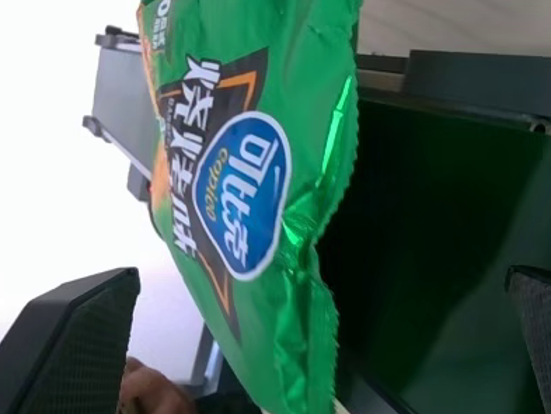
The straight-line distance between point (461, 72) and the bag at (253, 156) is 5.6 cm.
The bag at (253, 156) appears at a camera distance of 14.3 cm.
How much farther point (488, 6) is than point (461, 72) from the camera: 9.4 cm.
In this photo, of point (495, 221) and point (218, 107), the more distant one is point (218, 107).
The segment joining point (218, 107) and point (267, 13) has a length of 3.6 cm.
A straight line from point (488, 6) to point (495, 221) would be 14.1 cm long.
